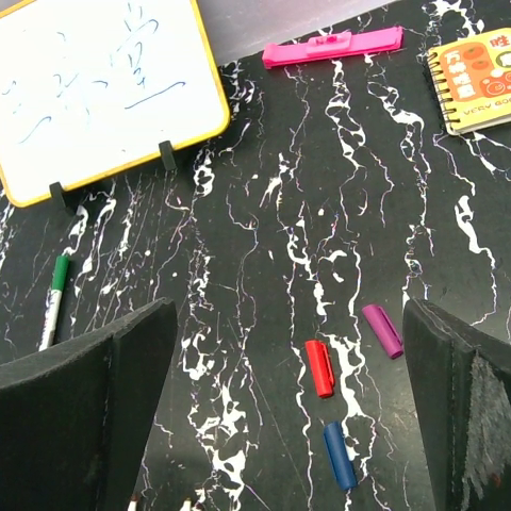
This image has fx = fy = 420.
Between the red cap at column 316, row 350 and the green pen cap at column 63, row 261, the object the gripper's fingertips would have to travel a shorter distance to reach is the red cap.
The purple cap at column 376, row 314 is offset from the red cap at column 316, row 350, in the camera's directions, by 44 mm to the right, 28 mm up and 4 mm back.
